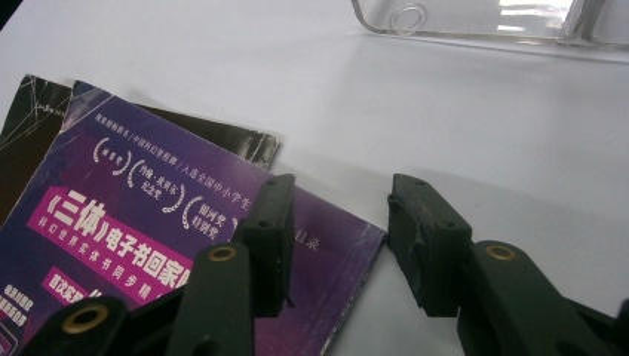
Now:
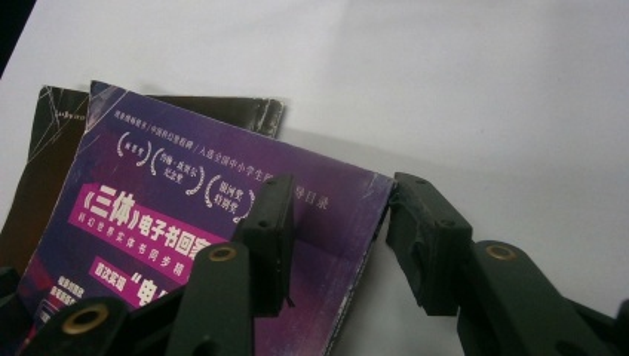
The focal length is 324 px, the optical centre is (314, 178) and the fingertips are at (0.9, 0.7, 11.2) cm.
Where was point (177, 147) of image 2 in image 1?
[159, 161]
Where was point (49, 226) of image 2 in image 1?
[4, 227]
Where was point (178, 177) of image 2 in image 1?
[156, 192]
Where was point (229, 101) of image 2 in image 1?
[222, 127]
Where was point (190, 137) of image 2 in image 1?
[175, 153]
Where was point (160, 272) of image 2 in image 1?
[124, 292]
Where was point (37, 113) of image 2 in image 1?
[15, 102]
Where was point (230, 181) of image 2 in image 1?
[212, 205]
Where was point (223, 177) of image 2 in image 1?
[205, 199]
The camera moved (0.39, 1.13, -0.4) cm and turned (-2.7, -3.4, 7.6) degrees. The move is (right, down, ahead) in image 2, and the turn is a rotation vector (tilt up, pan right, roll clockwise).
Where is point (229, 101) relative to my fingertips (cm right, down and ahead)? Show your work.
In image 1: (222, 127)
Lens distortion: small
Corrected for the turn = (222, 127) rotated by (2.7, 3.4, -7.6) degrees = (235, 123)
Disparity in y = 123 - 101 = 22 px
Pixels from centre = 123 - 178 = -55 px
Depth = (focal length * move down - pixels from centre * move ahead) / disparity = (324 * 1.13 - (-55) * (-0.4)) / 22 = (366.12 - 22) / 22 = 344.12 / 22 = 15.6 cm
Right of the camera = (x - centre x) * depth / focal length = (229 - 314) * 15.6 / 324 = -4.1 cm
Down from the camera = (y - centre y) * depth / focal length = (101 - 178) * 15.6 / 324 = -3.7 cm
From the fingertips = (right, down, depth) - fingertips = (-4.1, -3.7, 15.6) - (0.9, 0.7, 11.2) = (-5.0, -4.4, 4.4) cm
If I closed now, would that point be between the fingertips? no
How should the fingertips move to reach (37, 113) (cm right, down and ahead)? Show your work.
In image 1: (15, 102)
Lens distortion: small
Corrected for the turn = (15, 102) rotated by (2.7, 3.4, -7.6) degrees = (38, 128)
Disparity in y = 128 - 113 = 15 px
Pixels from centre = 128 - 178 = -50 px
Depth = (focal length * move down - pixels from centre * move ahead) / disparity = (324 * 1.13 - (-50) * (-0.4)) / 15 = (366.12 - 20) / 15 = 346.12 / 15 = 23.1 cm
Right of the camera ≈ -20.0 cm
Down from the camera ≈ -4.7 cm
From the fingertips = (right, down, depth) - fingertips = (-20.0, -4.7, 23.1) - (0.9, 0.7, 11.2) = (-20.9, -5.4, 11.9) cm
If I closed now, would that point be between the fingertips? no
